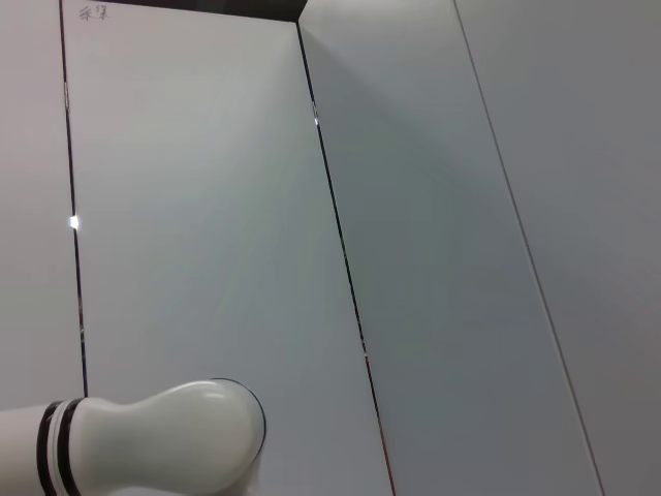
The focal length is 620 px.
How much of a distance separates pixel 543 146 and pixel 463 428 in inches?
13.53

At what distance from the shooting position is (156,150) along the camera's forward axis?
0.973 m

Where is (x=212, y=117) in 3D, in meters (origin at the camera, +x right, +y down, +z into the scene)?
(-0.206, -0.218, 1.033)

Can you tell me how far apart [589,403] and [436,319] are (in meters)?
0.245

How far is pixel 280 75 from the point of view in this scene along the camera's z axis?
1117 millimetres

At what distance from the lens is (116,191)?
92.3 cm

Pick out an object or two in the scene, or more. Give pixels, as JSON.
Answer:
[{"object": "white arm joint", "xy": [156, 439]}]

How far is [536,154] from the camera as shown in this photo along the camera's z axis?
625 millimetres

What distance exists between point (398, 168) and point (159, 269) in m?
0.369

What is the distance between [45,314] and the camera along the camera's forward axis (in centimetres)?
82.1

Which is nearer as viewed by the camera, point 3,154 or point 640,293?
point 640,293

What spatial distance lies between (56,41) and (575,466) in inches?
36.54

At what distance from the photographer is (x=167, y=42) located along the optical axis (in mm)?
1056

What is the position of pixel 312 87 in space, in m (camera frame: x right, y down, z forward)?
(-0.045, -0.292, 1.124)

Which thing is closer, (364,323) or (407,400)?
(407,400)

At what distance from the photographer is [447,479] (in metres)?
0.779

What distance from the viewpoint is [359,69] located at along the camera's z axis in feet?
3.139

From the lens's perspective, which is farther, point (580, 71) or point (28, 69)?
point (28, 69)
